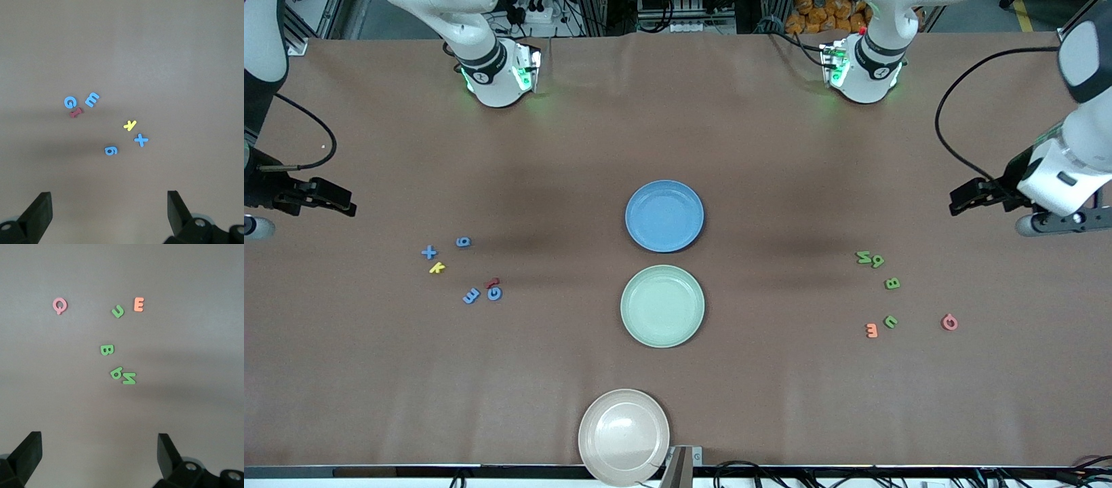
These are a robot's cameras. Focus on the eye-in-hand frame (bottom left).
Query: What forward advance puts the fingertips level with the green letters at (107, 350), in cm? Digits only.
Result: 33.6
